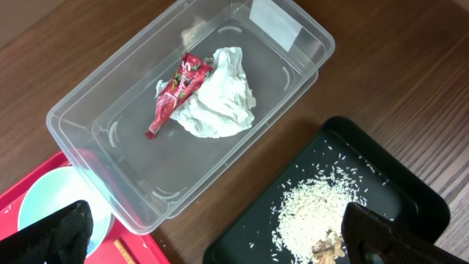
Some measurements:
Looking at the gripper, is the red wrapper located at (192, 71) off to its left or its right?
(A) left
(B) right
A
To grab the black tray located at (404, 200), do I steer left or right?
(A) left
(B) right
B
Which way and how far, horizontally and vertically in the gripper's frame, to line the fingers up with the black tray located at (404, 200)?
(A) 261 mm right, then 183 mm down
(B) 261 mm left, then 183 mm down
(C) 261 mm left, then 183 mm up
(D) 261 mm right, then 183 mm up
A
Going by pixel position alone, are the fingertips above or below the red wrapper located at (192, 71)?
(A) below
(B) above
A
